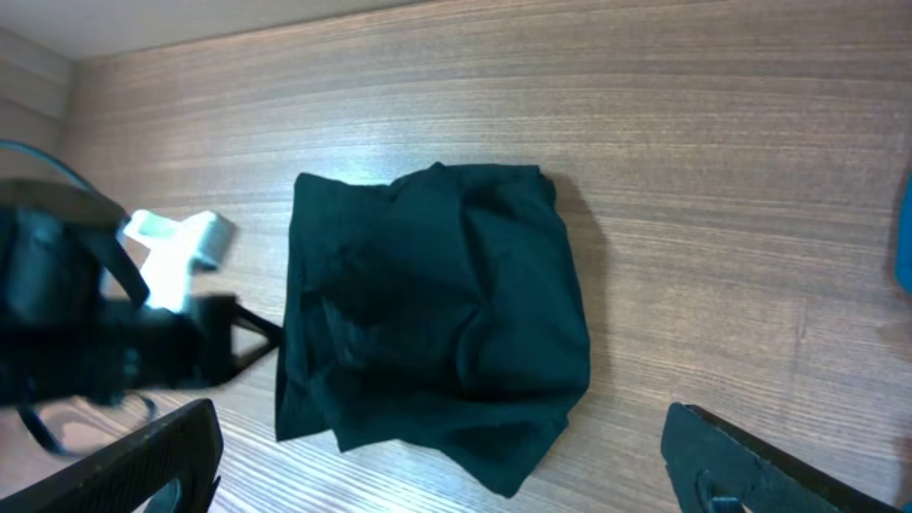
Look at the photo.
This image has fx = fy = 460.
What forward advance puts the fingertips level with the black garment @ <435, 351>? roughly 10.2 in
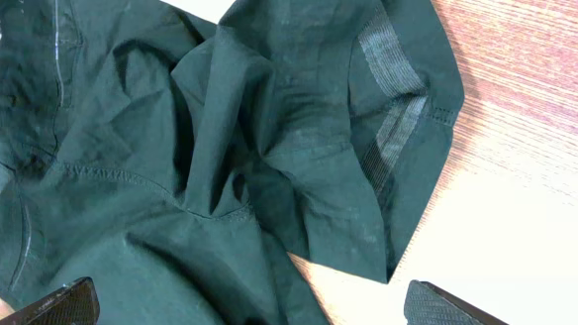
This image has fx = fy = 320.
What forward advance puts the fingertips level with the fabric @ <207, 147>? roughly 5.0 in
